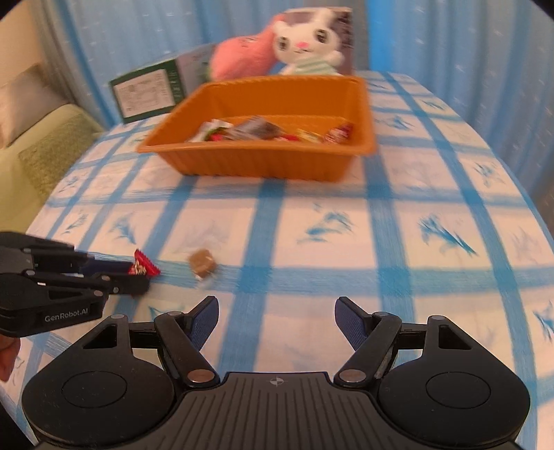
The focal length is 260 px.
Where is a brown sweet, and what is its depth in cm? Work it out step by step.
Pixel: (203, 264)
Opposite edges: (190, 269), (213, 257)
Size in pixels = √((213 - 190)² + (269 - 257)²) = 26 px
Real size ≈ 2.3 cm
Depth = focal length × real size / size in pixels = 260 × 2.3 / 26 = 23.0 cm
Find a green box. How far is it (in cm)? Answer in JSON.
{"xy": [148, 92], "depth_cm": 47.3}
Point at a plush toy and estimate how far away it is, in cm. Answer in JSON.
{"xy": [304, 45], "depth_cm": 36.9}
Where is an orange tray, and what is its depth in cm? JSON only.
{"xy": [262, 163], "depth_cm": 27.3}
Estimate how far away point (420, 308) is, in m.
0.176
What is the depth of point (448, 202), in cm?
24.2
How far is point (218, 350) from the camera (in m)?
0.180
